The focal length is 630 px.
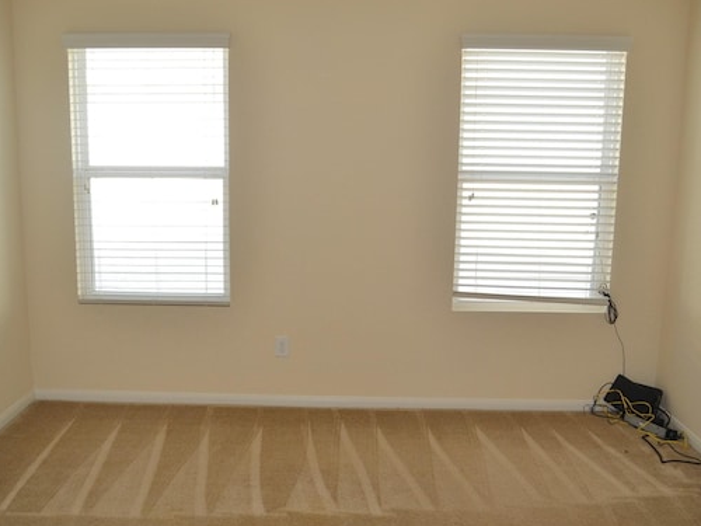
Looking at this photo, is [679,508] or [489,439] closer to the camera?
[679,508]

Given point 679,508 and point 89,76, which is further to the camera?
point 89,76

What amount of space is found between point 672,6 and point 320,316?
253 cm

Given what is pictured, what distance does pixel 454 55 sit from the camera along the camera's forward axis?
11.4 ft

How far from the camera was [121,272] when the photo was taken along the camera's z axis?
140 inches

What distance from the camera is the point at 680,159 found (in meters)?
3.56

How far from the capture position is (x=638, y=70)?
11.5 feet

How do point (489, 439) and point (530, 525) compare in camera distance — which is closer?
point (530, 525)

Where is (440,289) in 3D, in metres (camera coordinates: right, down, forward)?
(0.51, 0.15, 3.64)

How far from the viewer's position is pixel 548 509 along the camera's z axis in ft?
8.88

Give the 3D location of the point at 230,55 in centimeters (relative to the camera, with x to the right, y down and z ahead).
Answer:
(-66, -113, 343)

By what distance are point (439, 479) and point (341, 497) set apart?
0.49 meters

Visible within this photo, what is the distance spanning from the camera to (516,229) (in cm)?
357

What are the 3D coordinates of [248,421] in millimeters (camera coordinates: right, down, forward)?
(-563, 875, 3459)

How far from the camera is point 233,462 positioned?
3.01 meters

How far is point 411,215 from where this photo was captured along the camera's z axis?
358cm

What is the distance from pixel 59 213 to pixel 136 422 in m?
1.26

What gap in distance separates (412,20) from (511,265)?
1451mm

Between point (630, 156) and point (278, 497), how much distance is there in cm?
260

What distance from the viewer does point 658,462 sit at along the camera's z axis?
316cm

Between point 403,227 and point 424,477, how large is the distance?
4.46 feet
